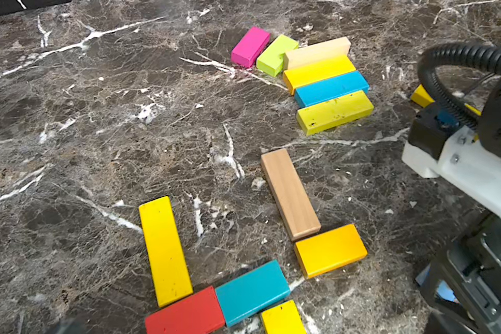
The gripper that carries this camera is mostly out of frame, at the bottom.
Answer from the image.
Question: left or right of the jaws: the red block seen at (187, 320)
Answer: left

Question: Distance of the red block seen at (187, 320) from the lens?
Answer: 281 millimeters

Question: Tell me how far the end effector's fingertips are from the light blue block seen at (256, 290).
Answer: 213 millimeters

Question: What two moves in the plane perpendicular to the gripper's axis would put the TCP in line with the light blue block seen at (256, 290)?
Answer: right 6 millimeters; down 156 millimeters

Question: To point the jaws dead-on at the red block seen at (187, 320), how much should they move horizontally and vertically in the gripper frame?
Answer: left 50 millimeters; down 165 millimeters

